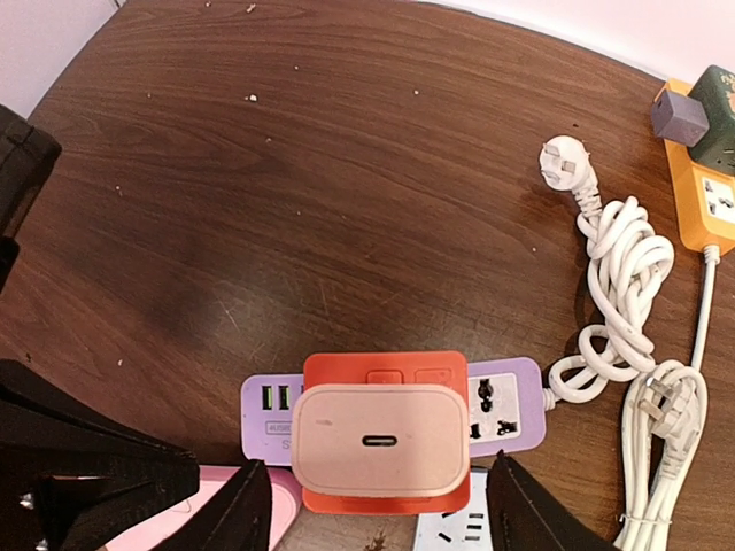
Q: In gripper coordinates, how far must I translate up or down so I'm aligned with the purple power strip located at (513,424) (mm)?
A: It's 54 millimetres down.
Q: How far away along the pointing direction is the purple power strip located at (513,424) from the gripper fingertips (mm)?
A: Looks like 70 millimetres.
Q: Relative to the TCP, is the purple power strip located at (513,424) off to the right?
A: Yes
